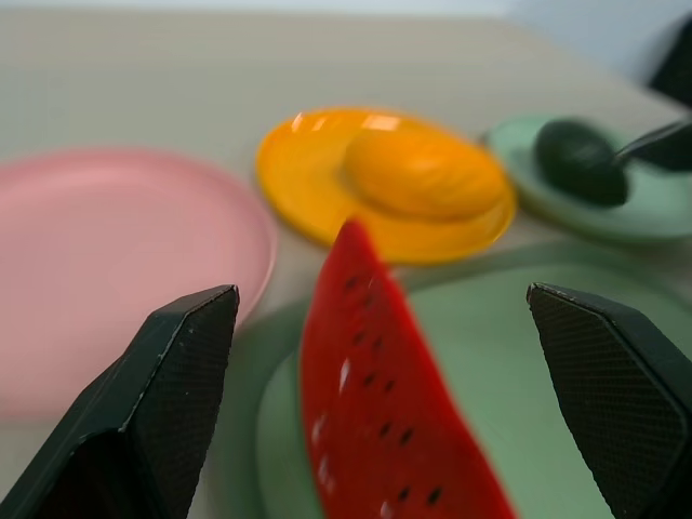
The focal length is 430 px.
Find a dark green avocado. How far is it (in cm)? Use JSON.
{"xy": [575, 159], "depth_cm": 33.8}
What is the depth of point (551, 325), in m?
0.09
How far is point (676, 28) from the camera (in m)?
0.88
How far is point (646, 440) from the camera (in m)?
0.06
